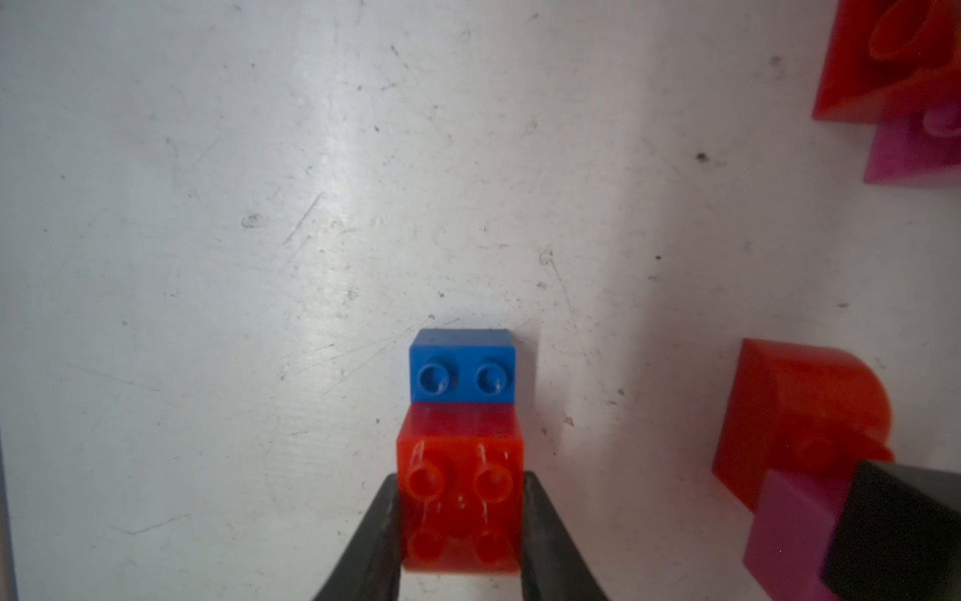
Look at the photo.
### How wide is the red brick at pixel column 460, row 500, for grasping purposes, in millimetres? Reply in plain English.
Side to side, the width of the red brick at pixel column 460, row 500 is about 31 mm.

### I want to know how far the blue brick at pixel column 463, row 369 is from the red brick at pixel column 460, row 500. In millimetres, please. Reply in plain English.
The direct distance between the blue brick at pixel column 463, row 369 and the red brick at pixel column 460, row 500 works out to 32 mm.

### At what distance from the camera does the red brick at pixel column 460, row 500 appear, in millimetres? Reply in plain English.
The photo places the red brick at pixel column 460, row 500 at a depth of 84 mm.

